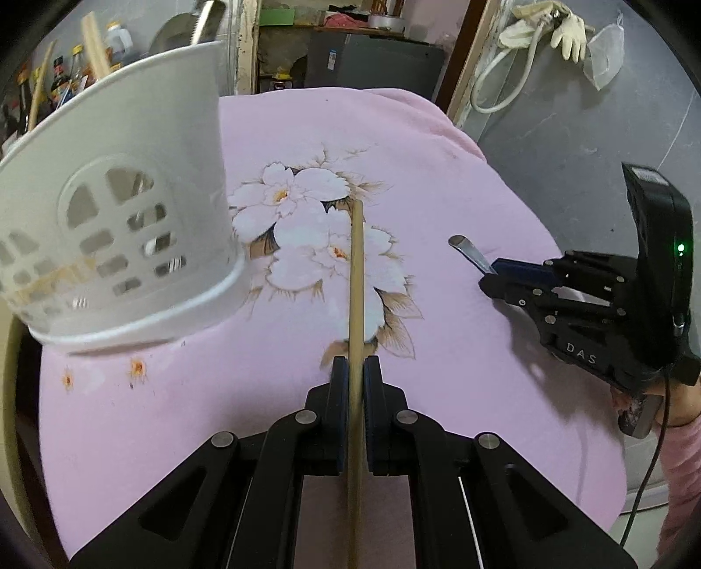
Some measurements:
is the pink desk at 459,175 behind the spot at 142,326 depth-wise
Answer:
yes
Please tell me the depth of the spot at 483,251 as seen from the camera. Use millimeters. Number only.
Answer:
204
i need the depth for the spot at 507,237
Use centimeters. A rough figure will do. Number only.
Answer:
22
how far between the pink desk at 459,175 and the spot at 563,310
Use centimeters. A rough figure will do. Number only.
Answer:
21
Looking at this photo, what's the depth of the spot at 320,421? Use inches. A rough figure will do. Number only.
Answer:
3
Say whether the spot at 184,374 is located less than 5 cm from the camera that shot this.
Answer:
no
